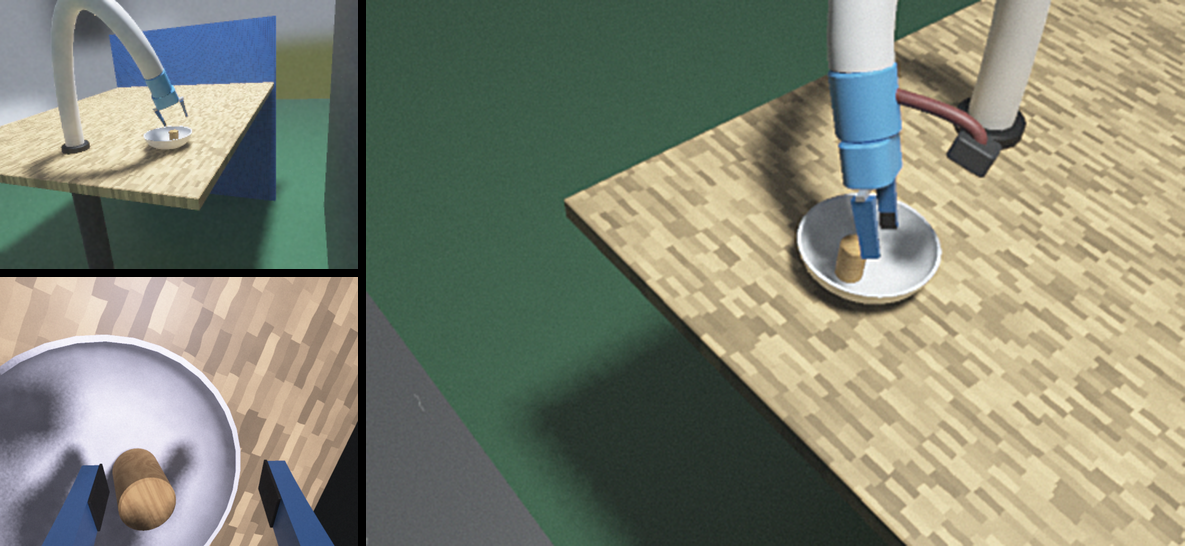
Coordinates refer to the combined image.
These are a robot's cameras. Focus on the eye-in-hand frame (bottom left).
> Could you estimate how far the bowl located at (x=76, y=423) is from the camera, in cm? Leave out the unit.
16.6
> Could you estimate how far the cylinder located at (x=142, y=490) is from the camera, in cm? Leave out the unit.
13.9
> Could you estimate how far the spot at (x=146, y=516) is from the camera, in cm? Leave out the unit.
14.3
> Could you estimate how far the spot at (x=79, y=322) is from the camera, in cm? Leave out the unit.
15.8
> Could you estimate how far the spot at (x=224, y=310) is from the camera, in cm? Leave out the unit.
18.2
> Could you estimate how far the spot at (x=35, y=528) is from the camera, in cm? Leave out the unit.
16.3
